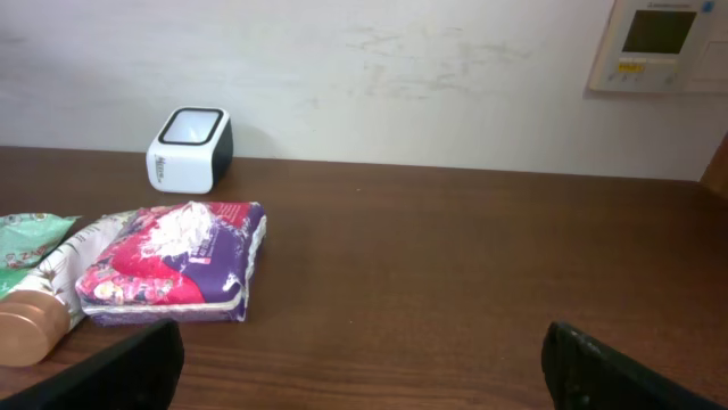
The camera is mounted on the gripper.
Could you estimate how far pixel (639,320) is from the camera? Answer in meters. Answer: Seen from the camera, pixel (639,320) lies at a depth of 0.34 meters.
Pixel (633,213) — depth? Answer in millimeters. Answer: The z-distance from the camera to pixel (633,213) is 523 millimeters.
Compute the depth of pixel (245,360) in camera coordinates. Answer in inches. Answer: From the lens, pixel (245,360) is about 11 inches away.
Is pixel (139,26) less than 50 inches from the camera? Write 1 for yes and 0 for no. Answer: 1
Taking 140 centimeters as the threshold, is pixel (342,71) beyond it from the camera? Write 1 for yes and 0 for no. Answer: 0
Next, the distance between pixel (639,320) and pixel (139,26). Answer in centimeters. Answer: The vector from pixel (639,320) to pixel (139,26) has a length of 73 centimeters.
